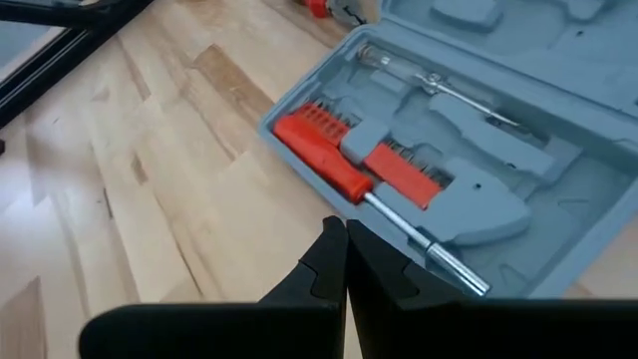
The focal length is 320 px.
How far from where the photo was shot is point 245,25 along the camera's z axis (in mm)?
359

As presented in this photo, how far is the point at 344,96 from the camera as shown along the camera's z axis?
0.834 feet

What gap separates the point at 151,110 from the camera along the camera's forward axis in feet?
1.16

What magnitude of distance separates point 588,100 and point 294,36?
0.24m

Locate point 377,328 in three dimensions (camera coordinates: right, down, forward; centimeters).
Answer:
(1.3, 3.2, 7.1)

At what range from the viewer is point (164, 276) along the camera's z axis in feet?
0.82

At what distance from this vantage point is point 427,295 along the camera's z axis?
60mm

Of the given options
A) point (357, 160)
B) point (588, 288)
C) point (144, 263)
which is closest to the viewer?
point (588, 288)

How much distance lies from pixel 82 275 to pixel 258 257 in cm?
17.8

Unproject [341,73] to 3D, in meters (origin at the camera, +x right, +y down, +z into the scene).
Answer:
(0.019, -0.086, 0.261)

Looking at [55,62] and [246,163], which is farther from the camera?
[55,62]

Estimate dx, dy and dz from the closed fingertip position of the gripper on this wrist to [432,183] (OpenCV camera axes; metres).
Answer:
(0.056, -0.016, 0.079)

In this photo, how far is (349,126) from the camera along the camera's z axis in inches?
9.38

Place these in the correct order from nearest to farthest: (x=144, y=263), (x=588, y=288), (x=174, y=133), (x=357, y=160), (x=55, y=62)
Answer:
(x=588, y=288) < (x=357, y=160) < (x=144, y=263) < (x=174, y=133) < (x=55, y=62)

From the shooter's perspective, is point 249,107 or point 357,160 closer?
point 357,160

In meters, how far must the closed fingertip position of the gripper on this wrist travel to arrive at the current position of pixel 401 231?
0.08

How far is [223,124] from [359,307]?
25.2 centimetres

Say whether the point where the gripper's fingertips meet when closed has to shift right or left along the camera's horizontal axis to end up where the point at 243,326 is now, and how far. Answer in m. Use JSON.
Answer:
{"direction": "left", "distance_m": 0.019}

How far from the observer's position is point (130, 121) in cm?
36.0

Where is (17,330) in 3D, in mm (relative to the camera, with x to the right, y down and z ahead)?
(-263, 132, 283)

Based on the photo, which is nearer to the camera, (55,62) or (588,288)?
(588,288)

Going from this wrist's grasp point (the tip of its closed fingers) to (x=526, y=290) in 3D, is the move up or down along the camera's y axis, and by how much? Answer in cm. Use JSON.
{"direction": "down", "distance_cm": 3.6}

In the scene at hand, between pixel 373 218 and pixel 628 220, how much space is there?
120 mm

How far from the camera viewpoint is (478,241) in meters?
0.17

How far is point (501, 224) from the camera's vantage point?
167 millimetres

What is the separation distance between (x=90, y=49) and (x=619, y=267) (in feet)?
2.02

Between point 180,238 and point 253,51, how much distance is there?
199mm
